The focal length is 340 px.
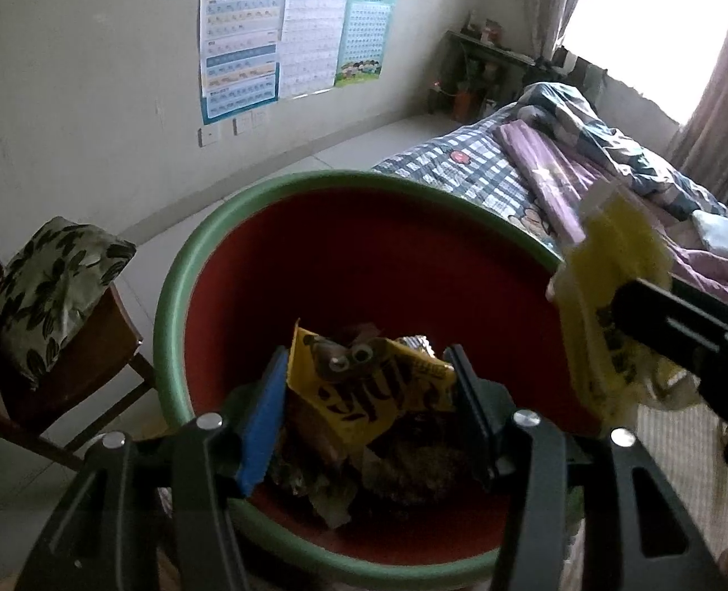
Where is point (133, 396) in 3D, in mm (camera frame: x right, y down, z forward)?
(-556, 256, 671)

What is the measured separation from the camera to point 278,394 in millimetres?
99

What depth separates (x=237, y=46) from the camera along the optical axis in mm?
1004

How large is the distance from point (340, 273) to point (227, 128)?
1340 mm

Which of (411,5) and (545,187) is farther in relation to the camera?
(411,5)

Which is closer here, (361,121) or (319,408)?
(319,408)

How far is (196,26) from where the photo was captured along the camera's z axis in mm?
815

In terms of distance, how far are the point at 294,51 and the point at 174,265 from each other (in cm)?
154.0

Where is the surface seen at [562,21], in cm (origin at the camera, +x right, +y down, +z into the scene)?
(147.7, -199.0, 159.8)

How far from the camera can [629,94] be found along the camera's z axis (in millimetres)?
1672

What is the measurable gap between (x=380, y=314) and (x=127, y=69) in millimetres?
1173

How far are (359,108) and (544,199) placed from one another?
1352 millimetres

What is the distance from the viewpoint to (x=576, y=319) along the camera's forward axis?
11.3 centimetres

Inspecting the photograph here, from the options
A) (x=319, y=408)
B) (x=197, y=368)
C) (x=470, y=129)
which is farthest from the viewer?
(x=470, y=129)

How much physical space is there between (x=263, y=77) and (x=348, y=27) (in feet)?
1.81

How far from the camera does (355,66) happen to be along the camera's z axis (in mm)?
1583

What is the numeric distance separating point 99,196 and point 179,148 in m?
0.38

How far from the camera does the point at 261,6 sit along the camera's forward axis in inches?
36.81

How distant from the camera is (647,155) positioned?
124.1 centimetres

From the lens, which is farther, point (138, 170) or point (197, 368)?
point (138, 170)

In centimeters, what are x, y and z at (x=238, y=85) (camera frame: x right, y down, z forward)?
(-52.3, -84.6, 114.5)

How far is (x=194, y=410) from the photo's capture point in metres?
0.12

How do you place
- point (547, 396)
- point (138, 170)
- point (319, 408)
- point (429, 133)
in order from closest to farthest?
point (319, 408)
point (547, 396)
point (138, 170)
point (429, 133)
